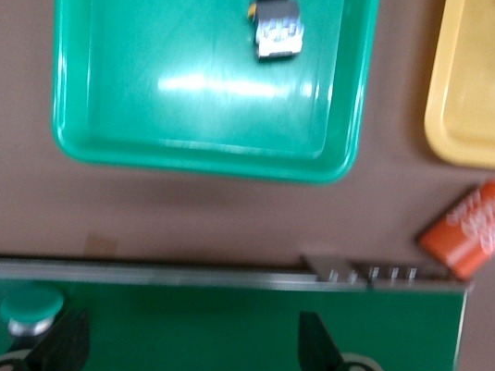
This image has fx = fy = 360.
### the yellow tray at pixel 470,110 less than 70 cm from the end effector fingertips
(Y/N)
Y

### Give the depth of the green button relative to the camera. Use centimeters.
26.1

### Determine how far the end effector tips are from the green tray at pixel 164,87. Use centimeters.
21.2

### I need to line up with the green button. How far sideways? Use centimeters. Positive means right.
-12.7

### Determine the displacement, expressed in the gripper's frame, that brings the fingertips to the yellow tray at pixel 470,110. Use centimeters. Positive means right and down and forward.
(23.0, -11.2, 15.6)

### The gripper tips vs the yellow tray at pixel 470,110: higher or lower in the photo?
lower

